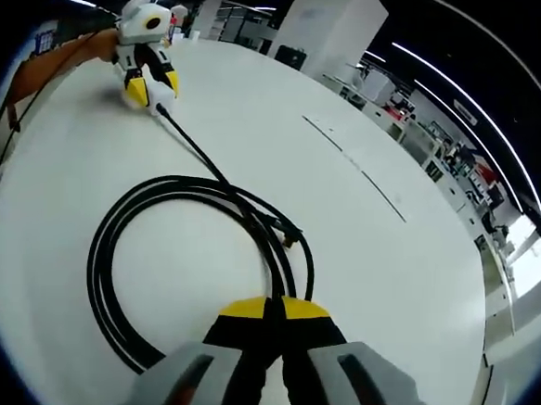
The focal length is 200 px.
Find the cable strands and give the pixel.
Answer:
(279, 265)

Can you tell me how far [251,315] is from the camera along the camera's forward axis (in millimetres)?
81

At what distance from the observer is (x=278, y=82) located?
57.3 cm

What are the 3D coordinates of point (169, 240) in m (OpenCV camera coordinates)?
(-0.075, 0.027, 0.129)

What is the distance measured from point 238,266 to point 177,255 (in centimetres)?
4.6

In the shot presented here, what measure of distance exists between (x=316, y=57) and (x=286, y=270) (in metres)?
3.102

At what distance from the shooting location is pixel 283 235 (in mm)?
171

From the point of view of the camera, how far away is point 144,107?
22.8 centimetres

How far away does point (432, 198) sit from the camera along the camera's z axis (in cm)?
48.6

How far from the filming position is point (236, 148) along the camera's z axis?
0.231 m

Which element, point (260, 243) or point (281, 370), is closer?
point (281, 370)

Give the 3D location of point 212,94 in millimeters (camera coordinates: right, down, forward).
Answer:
(-110, -208, 324)

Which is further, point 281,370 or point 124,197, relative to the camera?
point 124,197

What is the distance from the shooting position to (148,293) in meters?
0.099

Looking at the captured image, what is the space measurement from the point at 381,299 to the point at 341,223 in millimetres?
98

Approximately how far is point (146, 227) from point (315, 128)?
0.360 metres

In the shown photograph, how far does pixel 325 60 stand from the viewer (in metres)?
2.340

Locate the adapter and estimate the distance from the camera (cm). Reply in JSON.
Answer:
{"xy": [158, 107], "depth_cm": 20.1}

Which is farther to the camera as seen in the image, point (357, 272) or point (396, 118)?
point (396, 118)
